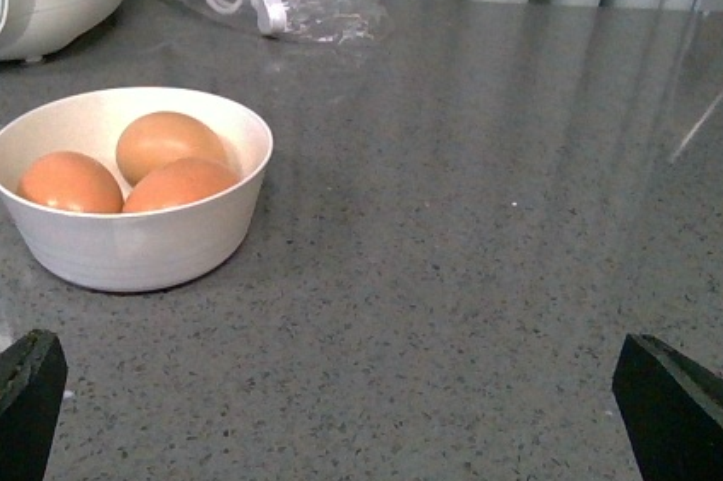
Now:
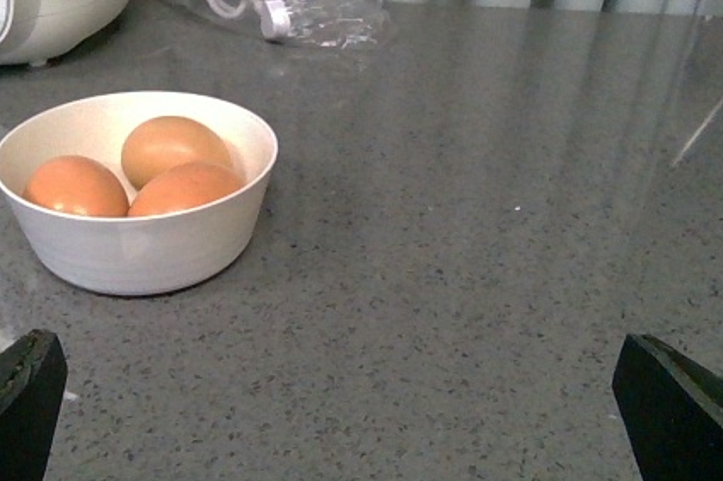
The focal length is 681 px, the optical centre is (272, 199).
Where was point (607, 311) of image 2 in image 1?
[604, 307]
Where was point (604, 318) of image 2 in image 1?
[601, 314]
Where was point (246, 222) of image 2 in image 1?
[241, 218]
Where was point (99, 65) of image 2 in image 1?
[95, 61]
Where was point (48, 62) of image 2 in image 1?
[44, 58]
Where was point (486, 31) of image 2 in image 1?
[484, 27]
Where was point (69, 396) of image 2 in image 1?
[66, 394]
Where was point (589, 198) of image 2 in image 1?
[586, 194]
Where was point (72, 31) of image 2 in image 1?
[67, 27]
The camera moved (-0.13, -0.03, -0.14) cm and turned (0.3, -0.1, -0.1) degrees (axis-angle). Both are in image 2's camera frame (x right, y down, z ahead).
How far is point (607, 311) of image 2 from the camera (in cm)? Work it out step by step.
Match in image 1: (604, 307)
Lens distortion: small
With the camera's turn undone = (604, 307) rotated by (-0.3, 0.1, 0.1) degrees = (606, 311)
Parallax in x = 606 - 607 = -1 px, too small to triangulate
Depth: about 27.6 cm
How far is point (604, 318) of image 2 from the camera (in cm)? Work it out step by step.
Match in image 1: (601, 314)
Lens distortion: small
With the camera's turn undone = (601, 314) rotated by (-0.3, 0.1, 0.1) degrees = (603, 318)
Parallax in x = 603 - 604 = -1 px, too small to triangulate
Depth: about 27.3 cm
